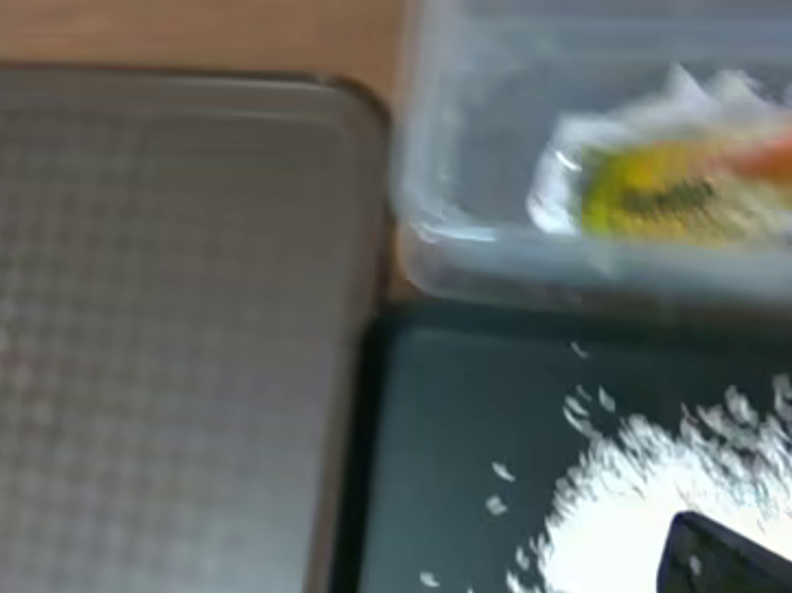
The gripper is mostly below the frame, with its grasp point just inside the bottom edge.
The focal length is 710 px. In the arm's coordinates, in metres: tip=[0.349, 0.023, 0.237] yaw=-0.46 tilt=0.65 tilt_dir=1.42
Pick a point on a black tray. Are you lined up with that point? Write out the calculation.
Black tray: pixel (469, 368)
Going straight down, the gripper lands at: (416, 490)
Gap right in the image ~ 0.026 m
Gap up in the image ~ 0.055 m
Image right, in the arm's axes = (cos(yaw), sin(yaw)) = (cos(-0.46), sin(-0.46)) = (0.896, -0.444)
Image up, in the arm's axes = (-sin(yaw), cos(yaw)) = (0.444, 0.896)
Move = gap right * image right + gap up * image up = 0.026 * (0.896, -0.444) + 0.055 * (0.444, 0.896) = (0.048, 0.038) m
New position = tip + move = (0.349, 0.023) + (0.048, 0.038) = (0.397, 0.061) m
Distance to move = sqrt(0.048**2 + 0.038**2) = 0.061 m
Lined up (within 0.02 m)? 0.061 >= 0.02, so no
